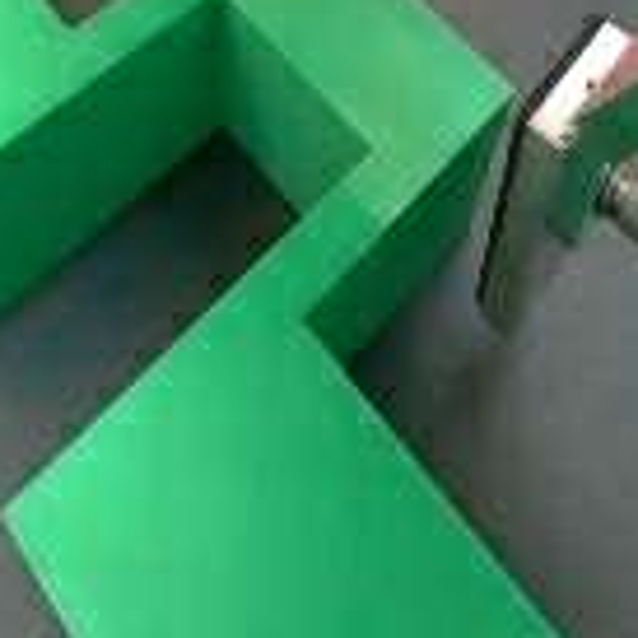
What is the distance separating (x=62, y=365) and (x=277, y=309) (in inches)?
1.95

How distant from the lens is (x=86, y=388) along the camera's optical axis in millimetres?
135

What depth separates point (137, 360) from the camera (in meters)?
0.14

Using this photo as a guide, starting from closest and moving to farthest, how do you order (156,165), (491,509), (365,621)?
(365,621)
(491,509)
(156,165)

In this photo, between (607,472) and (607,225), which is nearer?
(607,472)

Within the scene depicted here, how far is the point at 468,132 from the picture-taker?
0.415 ft

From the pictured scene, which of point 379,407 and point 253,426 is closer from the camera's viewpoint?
point 253,426

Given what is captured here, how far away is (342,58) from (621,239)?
0.234 feet

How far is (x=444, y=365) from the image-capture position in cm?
14.3

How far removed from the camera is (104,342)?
0.14m

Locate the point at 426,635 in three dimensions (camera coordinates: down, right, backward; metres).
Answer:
(0.030, 0.013, -0.092)

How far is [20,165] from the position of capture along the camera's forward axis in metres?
0.12

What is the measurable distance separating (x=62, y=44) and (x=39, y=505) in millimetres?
65

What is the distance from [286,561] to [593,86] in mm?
63

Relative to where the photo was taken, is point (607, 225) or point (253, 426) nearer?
point (253, 426)

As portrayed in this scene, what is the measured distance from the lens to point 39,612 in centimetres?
11.9

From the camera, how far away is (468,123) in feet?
0.42

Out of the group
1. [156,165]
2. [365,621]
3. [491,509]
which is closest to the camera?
[365,621]

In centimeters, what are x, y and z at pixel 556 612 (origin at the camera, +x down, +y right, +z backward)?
(3.7, 4.0, -12.6)

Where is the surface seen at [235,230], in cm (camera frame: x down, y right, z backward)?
(-1.4, -1.8, -15.1)

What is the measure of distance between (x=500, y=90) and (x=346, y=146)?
0.03 meters

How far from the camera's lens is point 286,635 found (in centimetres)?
9.1

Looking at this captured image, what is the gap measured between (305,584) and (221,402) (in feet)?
0.07
